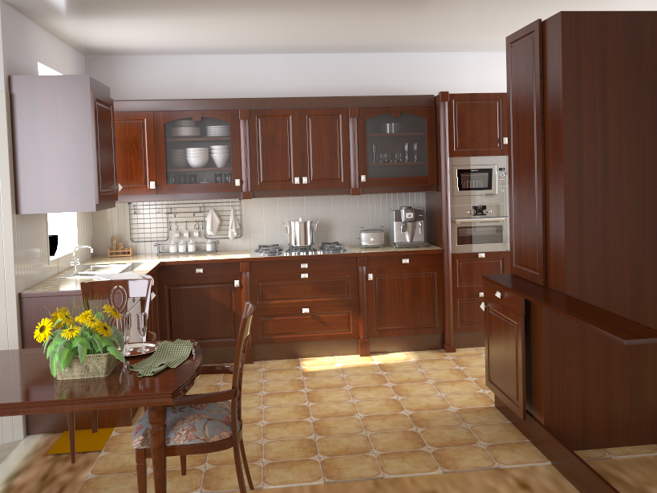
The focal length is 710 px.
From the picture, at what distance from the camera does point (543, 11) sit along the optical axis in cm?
451

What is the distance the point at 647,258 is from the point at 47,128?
131 inches

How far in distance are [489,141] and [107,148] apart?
114 inches

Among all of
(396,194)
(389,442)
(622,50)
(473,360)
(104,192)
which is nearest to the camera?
(622,50)

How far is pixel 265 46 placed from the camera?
18.2 feet

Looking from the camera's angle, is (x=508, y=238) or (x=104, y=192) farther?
(x=508, y=238)

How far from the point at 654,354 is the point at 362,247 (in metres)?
2.64

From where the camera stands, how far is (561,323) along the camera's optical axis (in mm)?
3522

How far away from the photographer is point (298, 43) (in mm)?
5440

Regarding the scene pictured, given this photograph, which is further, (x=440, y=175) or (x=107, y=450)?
(x=440, y=175)

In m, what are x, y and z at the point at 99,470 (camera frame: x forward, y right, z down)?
(3.61, -1.13, 1.10)

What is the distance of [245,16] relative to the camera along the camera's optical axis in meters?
4.45

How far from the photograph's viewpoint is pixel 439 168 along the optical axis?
559cm

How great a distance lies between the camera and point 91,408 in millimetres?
2286

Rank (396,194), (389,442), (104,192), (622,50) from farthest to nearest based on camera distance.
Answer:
(396,194), (104,192), (389,442), (622,50)

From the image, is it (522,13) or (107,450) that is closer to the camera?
(107,450)

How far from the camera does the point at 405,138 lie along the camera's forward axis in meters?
5.59

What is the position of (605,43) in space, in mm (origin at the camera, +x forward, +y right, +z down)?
(3401, 1363, -997)

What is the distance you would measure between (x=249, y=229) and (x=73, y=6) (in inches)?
95.7

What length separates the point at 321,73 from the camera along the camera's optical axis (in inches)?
234

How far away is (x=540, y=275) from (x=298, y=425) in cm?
160

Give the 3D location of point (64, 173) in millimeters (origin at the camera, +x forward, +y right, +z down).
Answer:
(4071, -1501, -415)

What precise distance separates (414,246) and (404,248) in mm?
84
